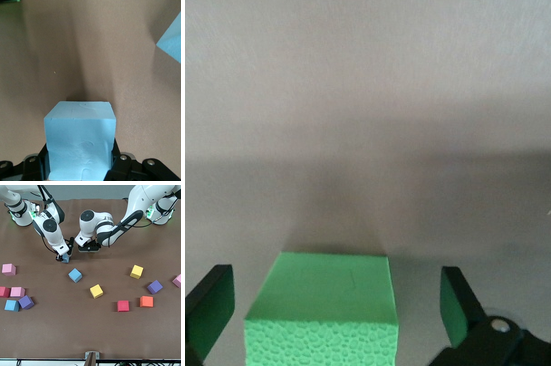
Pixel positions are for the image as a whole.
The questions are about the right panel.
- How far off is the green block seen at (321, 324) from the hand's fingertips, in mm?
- 33 mm
